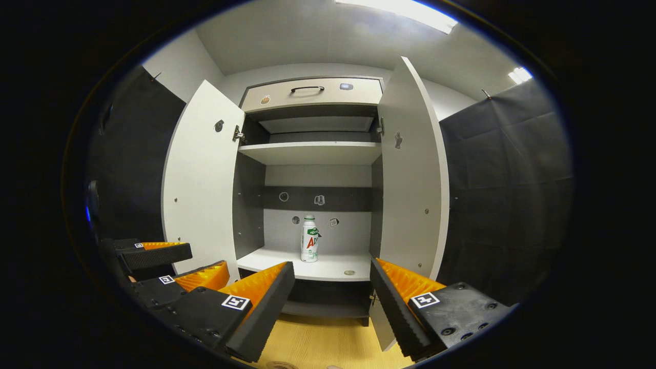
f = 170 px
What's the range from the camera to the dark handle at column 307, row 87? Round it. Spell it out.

forty-six centimetres

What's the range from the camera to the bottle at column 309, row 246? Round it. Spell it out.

fifty-five centimetres

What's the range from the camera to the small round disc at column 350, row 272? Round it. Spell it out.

forty-six centimetres

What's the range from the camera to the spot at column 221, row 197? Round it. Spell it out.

forty-one centimetres

